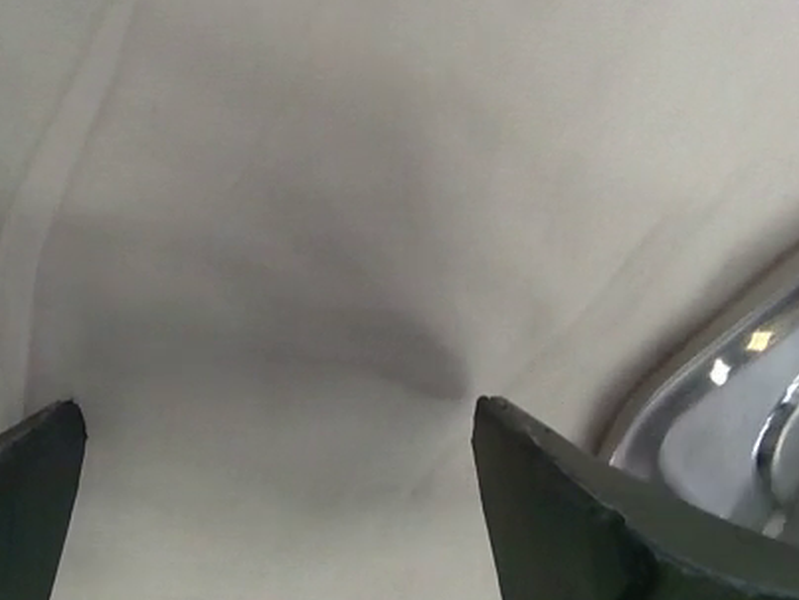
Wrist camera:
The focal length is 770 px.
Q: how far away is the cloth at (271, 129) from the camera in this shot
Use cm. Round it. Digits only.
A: 13
